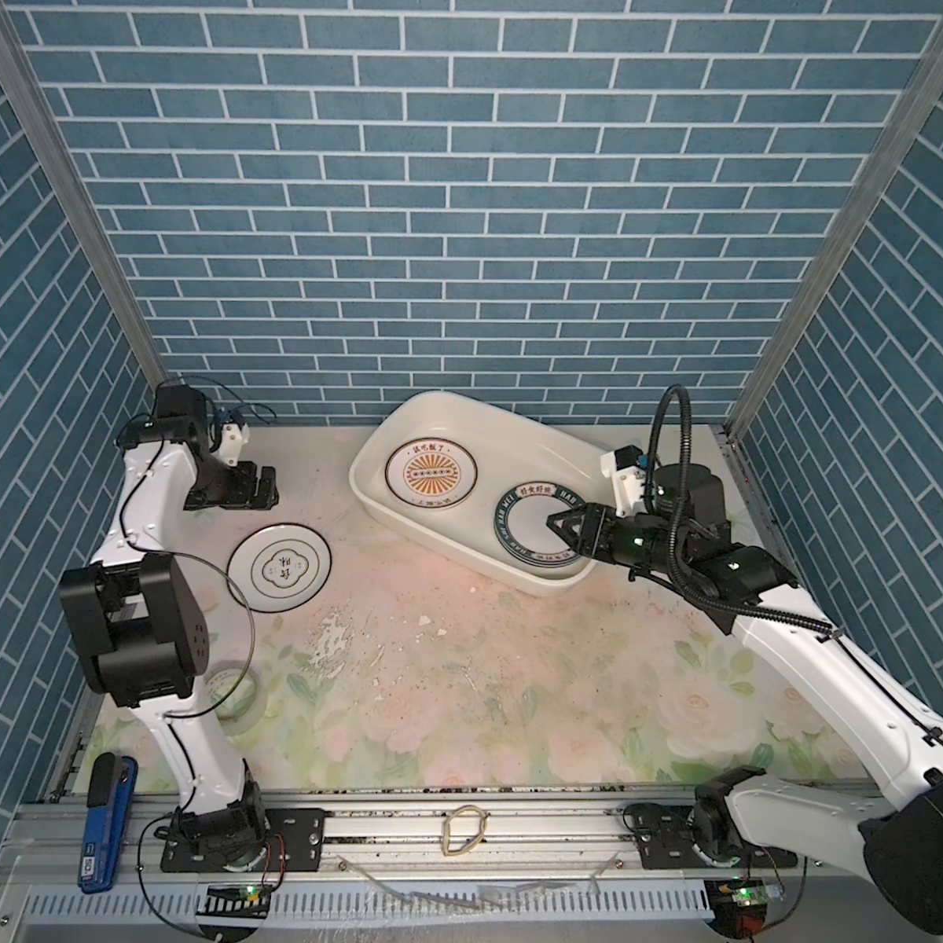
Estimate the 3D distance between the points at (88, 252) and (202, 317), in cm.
19.6
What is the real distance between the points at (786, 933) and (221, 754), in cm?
69.9
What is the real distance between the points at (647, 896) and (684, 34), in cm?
108.4
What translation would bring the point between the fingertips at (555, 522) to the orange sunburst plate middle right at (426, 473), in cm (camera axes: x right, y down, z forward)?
-18.2, -7.1, 35.3
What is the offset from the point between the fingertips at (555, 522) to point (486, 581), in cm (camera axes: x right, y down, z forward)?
-7.5, 11.6, 21.4
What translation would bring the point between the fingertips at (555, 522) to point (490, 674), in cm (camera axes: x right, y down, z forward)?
-7.7, 24.3, 11.4
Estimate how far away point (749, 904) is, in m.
0.722
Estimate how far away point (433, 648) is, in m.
0.926
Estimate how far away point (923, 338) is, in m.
0.790
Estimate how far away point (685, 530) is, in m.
0.585
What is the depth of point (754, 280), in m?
1.013
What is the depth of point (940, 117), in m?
0.773
